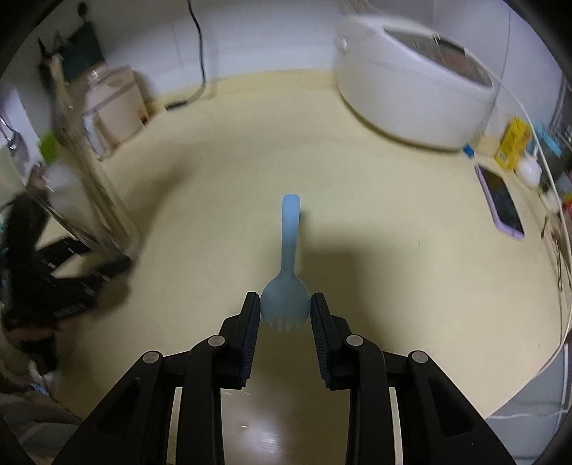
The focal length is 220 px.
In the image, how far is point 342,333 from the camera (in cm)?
8.2

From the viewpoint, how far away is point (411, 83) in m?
0.189

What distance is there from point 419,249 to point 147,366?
0.245 metres

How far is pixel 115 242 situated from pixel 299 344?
211 millimetres

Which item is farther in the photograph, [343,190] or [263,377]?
[343,190]

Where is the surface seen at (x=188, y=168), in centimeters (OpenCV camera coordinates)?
(-14.5, -11.7, 30.2)

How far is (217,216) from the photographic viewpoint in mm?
244

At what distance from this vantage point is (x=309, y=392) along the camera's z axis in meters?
0.144

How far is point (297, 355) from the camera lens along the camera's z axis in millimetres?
162

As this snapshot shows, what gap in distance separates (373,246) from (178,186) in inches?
10.43

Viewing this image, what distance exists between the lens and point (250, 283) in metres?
0.199

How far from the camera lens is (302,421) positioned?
0.132m

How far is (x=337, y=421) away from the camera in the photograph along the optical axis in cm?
12.9

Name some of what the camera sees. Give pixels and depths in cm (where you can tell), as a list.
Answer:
- white rice cooker (410, 92): 20.2 cm
- purple phone (500, 201)
- cream counter (393, 286): 18.5 cm
- light blue spork (289, 257)
- glass cup (90, 186)

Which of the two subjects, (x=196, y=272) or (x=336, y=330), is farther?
(x=196, y=272)

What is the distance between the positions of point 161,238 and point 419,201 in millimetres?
322

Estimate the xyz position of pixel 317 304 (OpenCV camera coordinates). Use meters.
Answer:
(0.017, 0.029, 0.104)

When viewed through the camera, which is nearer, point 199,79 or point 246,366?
point 246,366
